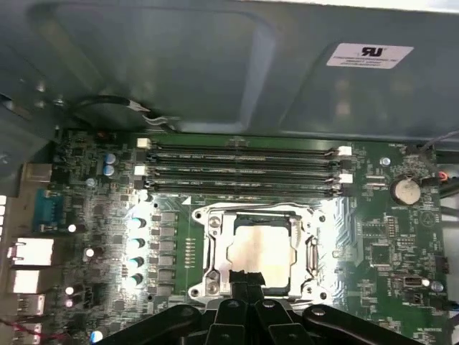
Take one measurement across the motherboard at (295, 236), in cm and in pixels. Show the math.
Actual size ≈ 30.3 cm
Endpoints: (32, 236), (442, 237)
Size in the image = √((442 - 32)² + (237 - 236)²) = 410 px
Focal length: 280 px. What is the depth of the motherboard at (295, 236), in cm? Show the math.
Distance = focal length · actual size / size in the image = 280 · 30.3 / 410 = 20.7 cm
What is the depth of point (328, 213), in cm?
22.1
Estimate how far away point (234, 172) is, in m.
0.221
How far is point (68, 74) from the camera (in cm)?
14.7
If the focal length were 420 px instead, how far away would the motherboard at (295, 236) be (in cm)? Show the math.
Distance = focal length · actual size / size in the image = 420 · 30.3 / 410 = 31.0 cm
